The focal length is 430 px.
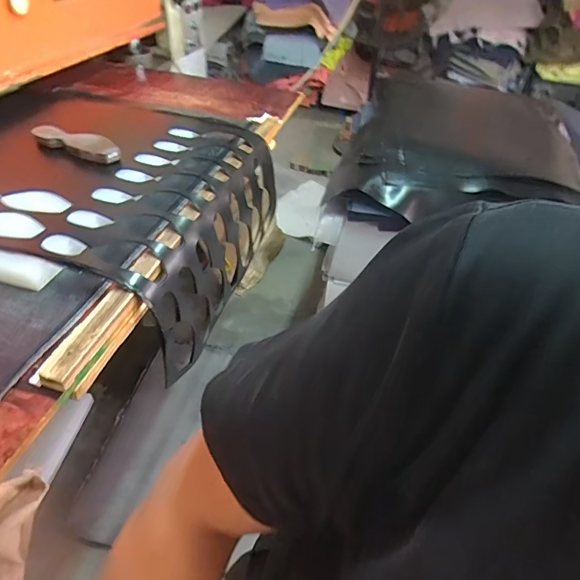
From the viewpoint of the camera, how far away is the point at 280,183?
2.745 metres

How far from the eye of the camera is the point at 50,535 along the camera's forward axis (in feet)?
3.692

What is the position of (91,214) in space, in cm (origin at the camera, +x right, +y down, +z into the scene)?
(-32.6, -12.5, 70.4)

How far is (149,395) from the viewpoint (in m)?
1.437

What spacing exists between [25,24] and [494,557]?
133.0cm

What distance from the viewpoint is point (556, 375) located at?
4.92 inches

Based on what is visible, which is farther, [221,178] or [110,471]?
[110,471]

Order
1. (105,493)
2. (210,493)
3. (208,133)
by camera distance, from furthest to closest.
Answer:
(105,493), (208,133), (210,493)

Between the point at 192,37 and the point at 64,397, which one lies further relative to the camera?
the point at 192,37

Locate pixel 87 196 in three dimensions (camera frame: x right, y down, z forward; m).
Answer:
(-0.358, -0.165, 0.759)

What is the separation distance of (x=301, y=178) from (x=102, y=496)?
205.4 cm

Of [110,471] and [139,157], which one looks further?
[110,471]

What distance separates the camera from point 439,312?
0.473 feet

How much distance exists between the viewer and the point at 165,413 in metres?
1.426

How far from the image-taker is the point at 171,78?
131.6 centimetres

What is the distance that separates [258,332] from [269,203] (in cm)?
101.7

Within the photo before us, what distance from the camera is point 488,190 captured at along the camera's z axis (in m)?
1.076

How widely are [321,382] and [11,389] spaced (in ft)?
1.553

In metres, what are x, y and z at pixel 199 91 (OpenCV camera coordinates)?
(-0.273, -0.600, 1.293)

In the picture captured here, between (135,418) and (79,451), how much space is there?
218 millimetres

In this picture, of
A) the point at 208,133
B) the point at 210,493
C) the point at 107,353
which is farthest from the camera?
the point at 208,133

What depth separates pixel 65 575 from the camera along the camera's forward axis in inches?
43.91

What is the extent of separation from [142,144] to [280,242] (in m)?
1.150
